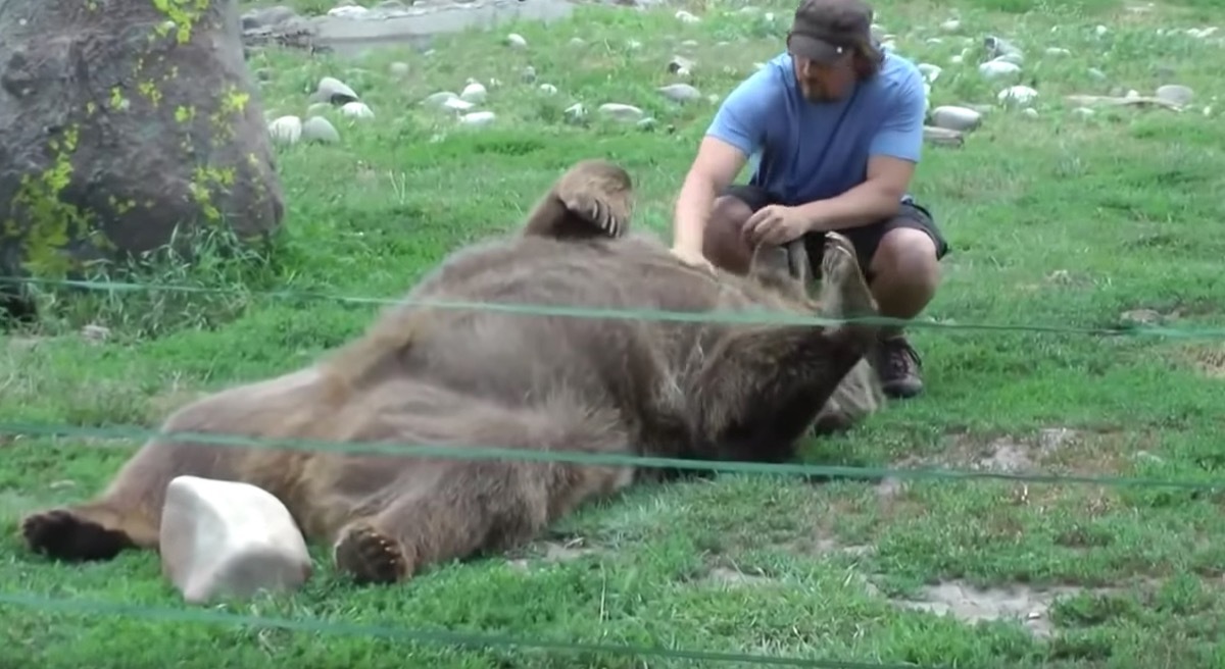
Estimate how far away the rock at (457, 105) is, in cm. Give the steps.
Edges: (441, 103), (474, 105)
Real size ≈ 18.8 cm
Size in the image = sqrt((474 - 441)^2 + (105 - 103)^2) = 33 px
Focal length ≈ 2040 px
Depth = focal length * real size / size in the image = 2040 * 18.8 / 33 = 1162.2 cm
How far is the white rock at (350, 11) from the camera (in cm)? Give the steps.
Edges: (327, 11), (368, 11)
Real size ≈ 33.1 cm
Size in the image = 368 - 327 = 41 px
Depth = focal length * real size / size in the image = 2040 * 33.1 / 41 = 1646.9 cm
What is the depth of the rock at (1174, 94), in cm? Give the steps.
Edges: (1155, 89), (1192, 98)
Real size ≈ 23.0 cm
Size in the image = sqrt((1192 - 1155)^2 + (98 - 89)^2) = 38 px
Depth = focal length * real size / size in the image = 2040 * 23.0 / 38 = 1234.7 cm
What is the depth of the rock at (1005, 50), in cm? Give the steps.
Edges: (983, 46), (1023, 53)
Real size ≈ 27.0 cm
Size in the image = sqrt((1023 - 983)^2 + (53 - 46)^2) = 41 px
Depth = focal length * real size / size in the image = 2040 * 27.0 / 41 = 1343.4 cm
